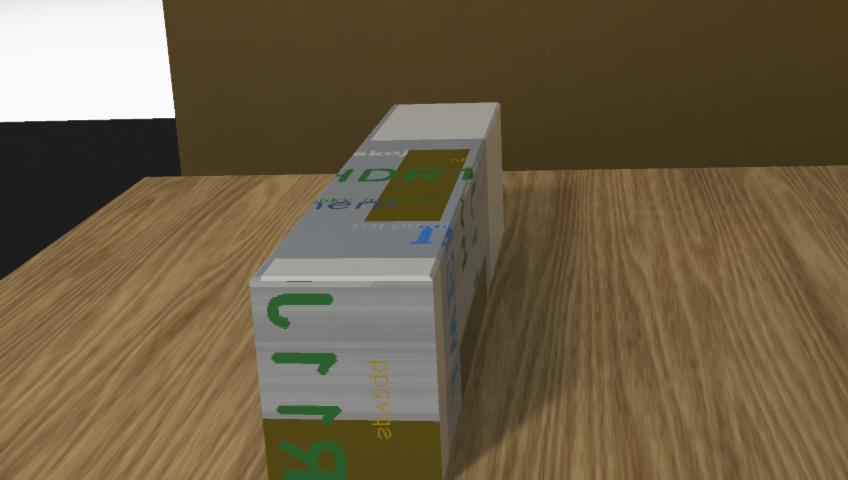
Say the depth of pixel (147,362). about 12.8 in
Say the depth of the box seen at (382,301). about 9.4 in
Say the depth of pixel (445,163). about 12.9 in
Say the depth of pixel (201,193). about 19.6 in
